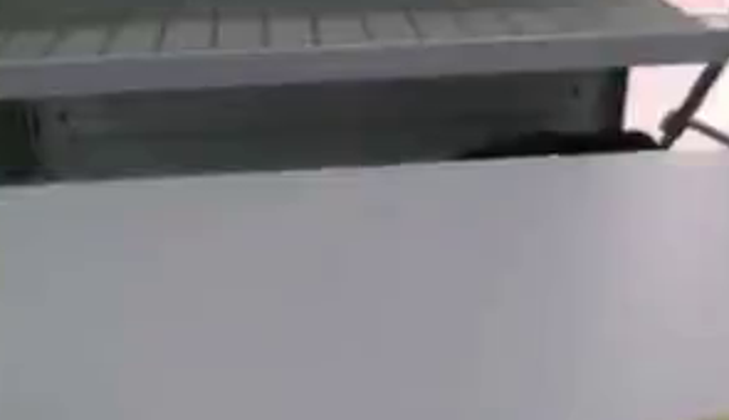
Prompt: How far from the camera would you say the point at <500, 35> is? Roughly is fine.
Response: 94cm from the camera.

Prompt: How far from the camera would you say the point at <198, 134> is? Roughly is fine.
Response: 126cm from the camera.

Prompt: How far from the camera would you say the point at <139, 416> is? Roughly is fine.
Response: 27cm from the camera.

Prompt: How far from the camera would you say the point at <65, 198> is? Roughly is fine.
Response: 42cm from the camera.

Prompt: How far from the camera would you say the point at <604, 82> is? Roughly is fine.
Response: 131cm from the camera.

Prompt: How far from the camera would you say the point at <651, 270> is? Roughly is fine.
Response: 35cm from the camera.

